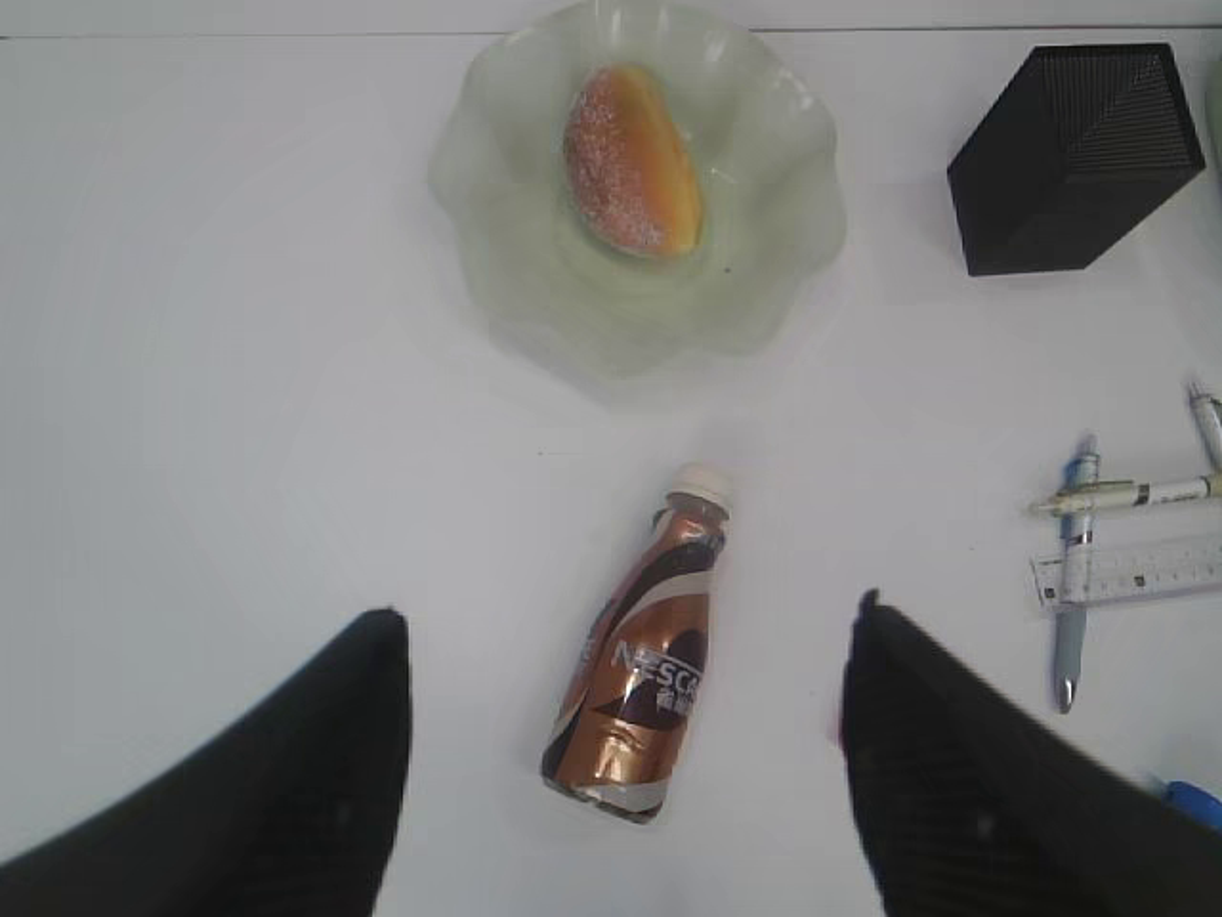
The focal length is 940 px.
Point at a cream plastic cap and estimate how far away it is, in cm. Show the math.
Pixel: (701, 482)
Endpoints: (677, 474), (730, 495)
Size in the image = sqrt((730 - 677)**2 + (495 - 474)**2) = 57 px
Actual size ~ 2.8 cm
Distance from the camera = focal length * actual size / size in the image = 940 * 2.8 / 57 = 46.2 cm
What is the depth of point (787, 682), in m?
0.475
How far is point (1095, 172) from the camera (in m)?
0.450
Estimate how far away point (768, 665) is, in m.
0.477
